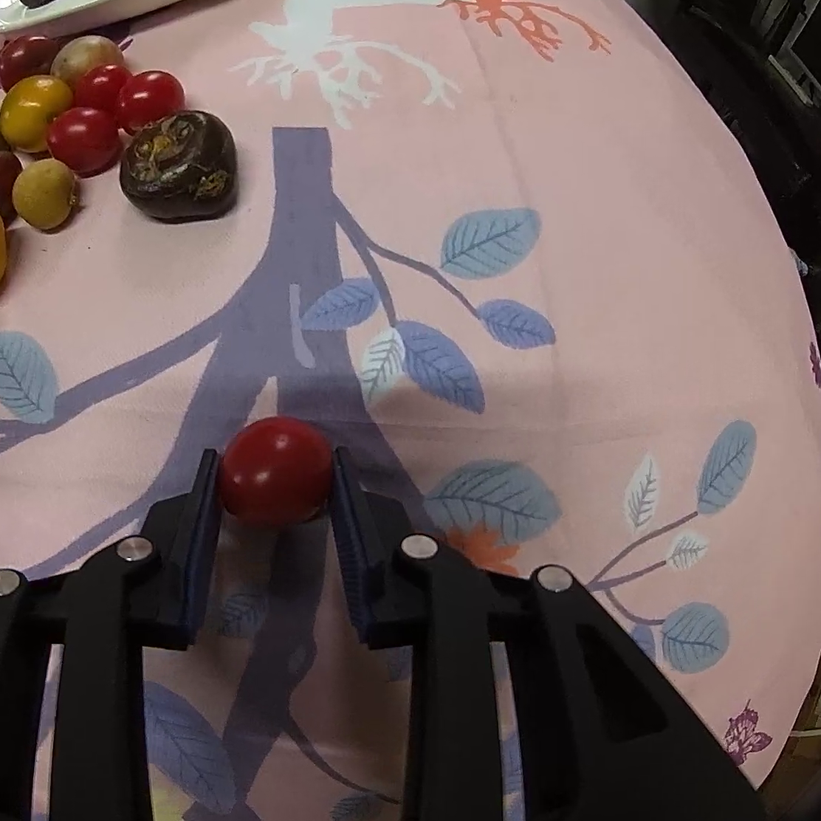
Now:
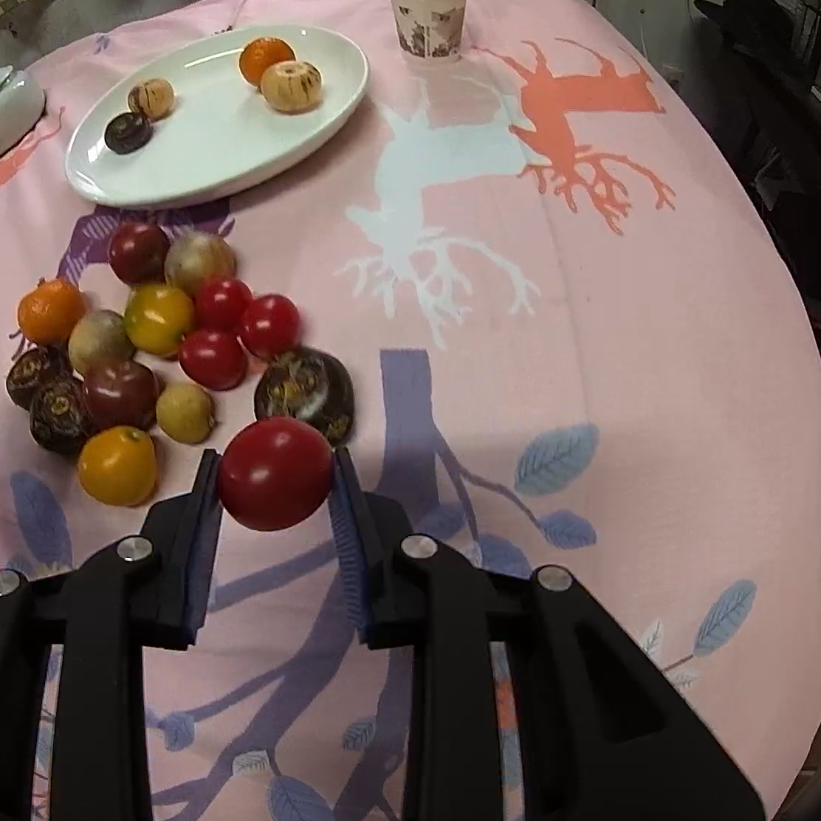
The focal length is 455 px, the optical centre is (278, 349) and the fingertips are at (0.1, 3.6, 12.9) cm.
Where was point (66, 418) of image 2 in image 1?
out of view
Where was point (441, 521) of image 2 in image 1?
[347, 300]
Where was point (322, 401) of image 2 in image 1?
[196, 153]
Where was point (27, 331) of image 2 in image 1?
out of view
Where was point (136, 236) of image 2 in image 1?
[26, 45]
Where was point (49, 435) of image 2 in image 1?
out of view
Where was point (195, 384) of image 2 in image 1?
[61, 164]
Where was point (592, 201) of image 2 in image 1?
[519, 31]
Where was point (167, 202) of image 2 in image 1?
[63, 22]
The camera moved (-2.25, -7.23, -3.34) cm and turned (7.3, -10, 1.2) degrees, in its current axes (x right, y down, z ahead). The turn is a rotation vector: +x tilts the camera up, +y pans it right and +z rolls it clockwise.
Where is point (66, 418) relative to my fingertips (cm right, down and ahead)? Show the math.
Same point in image 1: out of view, so can't triangulate
Depth by eye ≈ 22.5 cm
Right of the camera ≈ -11.5 cm
Down from the camera ≈ 3.7 cm
From the fingertips = (right, down, depth) - fingertips = (-11.5, 3.7, 22.5) - (0.1, 3.6, 12.9) = (-11.6, 0.1, 9.6) cm
Between the fingers? no
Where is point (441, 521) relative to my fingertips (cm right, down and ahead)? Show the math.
Same point in image 1: (347, 300)
Lens distortion: too large to triangulate
Depth by eye ≈ 17.7 cm
Right of the camera ≈ 7.0 cm
Down from the camera ≈ 7.4 cm
From the fingertips = (right, down, depth) - fingertips = (7.0, 7.4, 17.7) - (0.1, 3.6, 12.9) = (6.9, 3.8, 4.8) cm
Between the fingers? no
